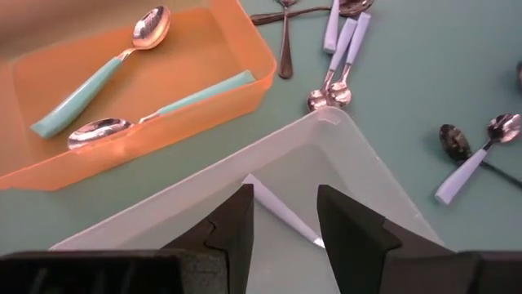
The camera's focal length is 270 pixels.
Query: Suppose someone exchanges the positions of the black spoon located at [455, 145] and the mint-teal-handled spoon located at [151, 28]; where would the mint-teal-handled spoon located at [151, 28] sit relative to the black spoon located at [455, 145] in the photo, right or left?
Result: right
Query: If you cropped inward from the right edge of this photo, which would be cut off first, the teal handle located at [51, 125] or the black spoon located at [455, 145]?
Result: the black spoon
Query: On a round trip from its current spot to the teal handle located at [51, 125] and back, does the gripper's return leg head left in the camera view?
Result: no
Query: To get the orange tray located at [64, 35] out of the picture by the shortest sideways route, do I slide it left or right?
Result: left
Query: To place a caption next to the mint-teal-handled spoon located at [151, 28] inside the gap between the mint-teal-handled spoon located at [151, 28] and the gripper, should it sit to the left or right of the mint-teal-handled spoon located at [151, 28]?
Result: right
